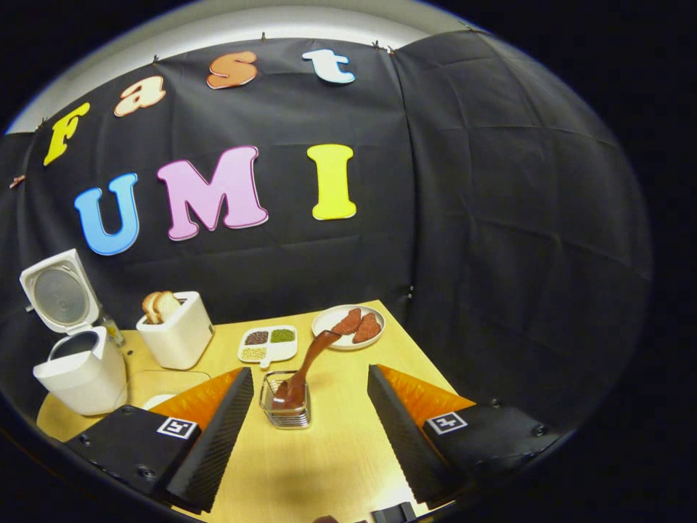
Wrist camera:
Q1. i need the depth for the spot at pixel <464, 302>
A1. Close to 811 mm.

Q2. How far back from the lens is the spot at pixel <292, 126>?
A2. The spot at pixel <292, 126> sits about 656 mm away.

Q3. distance camera the spot at pixel <401, 415>
A3. It's 81 mm away.

Q4. How far is the spot at pixel <464, 302> away from the spot at pixel <236, 127>?
A4. 1081 mm or so.

